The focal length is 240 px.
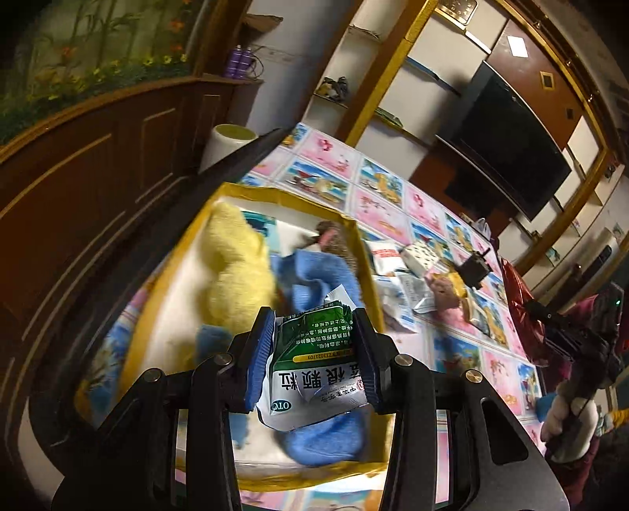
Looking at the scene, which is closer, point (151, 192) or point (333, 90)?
point (151, 192)

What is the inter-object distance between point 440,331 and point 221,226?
0.319m

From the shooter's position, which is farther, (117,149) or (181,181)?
(181,181)

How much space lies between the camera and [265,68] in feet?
4.191

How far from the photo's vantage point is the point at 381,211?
1.568 ft

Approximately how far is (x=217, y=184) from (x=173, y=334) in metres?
0.226

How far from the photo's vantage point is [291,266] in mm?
201

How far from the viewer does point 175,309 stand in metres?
0.180

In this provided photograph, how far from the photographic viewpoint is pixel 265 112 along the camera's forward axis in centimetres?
149.7

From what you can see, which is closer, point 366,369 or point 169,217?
point 366,369

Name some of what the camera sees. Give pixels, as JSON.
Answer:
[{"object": "dark television", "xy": [507, 143]}, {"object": "wooden cabinet", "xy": [98, 165]}]

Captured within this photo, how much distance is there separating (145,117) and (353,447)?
1.179m

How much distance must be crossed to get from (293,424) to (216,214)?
21.4cm

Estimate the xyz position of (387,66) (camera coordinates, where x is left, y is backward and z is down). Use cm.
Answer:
(-46.0, -108.4, -115.9)

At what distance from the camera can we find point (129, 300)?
0.166m

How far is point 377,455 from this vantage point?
124mm

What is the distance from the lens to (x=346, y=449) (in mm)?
134

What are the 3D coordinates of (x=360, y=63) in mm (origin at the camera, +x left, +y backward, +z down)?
(-307, -1155, -1226)
